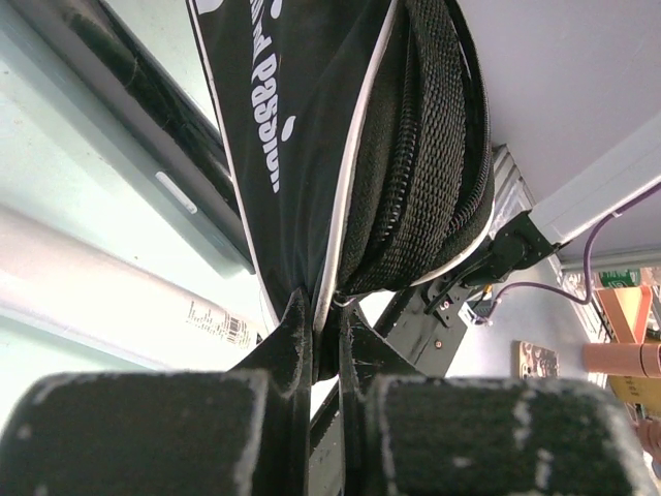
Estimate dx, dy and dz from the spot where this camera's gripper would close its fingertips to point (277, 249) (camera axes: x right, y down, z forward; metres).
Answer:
(-0.019, -0.017, 0.004)

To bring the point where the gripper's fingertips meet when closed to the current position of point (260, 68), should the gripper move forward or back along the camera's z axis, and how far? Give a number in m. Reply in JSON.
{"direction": "forward", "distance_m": 0.034}

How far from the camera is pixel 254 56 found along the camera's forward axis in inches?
7.41

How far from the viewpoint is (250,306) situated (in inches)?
15.68

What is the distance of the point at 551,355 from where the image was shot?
74.4cm

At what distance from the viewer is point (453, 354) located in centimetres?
57.2

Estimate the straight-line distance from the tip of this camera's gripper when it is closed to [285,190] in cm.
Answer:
4.3

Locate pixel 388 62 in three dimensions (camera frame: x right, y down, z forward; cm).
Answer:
(1.9, -6.3, 13.9)

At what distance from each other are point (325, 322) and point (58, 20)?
1.066ft

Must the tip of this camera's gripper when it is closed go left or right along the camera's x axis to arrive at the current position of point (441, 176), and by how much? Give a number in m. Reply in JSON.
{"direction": "right", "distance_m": 0.038}

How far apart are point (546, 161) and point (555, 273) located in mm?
235

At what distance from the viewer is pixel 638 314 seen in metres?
1.043

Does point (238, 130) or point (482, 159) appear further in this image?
point (238, 130)

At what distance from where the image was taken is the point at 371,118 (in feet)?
0.442

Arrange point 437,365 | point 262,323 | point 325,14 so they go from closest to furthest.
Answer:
point 325,14
point 262,323
point 437,365

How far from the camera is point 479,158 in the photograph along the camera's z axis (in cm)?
14.7

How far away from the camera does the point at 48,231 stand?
10.61 inches

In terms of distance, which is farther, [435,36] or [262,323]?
[262,323]

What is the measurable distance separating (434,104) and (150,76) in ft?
0.907

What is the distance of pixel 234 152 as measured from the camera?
0.185m

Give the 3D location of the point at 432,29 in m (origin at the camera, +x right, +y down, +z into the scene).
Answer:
(0.035, -0.077, 0.142)

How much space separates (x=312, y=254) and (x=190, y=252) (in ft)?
0.901

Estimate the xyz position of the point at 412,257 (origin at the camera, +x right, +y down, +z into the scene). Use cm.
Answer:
(2.6, 0.4, 13.3)

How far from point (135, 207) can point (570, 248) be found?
2.760 ft

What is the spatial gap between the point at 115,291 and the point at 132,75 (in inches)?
6.67

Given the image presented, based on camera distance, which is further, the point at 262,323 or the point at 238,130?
the point at 262,323

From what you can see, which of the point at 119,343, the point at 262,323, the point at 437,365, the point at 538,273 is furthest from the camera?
the point at 538,273
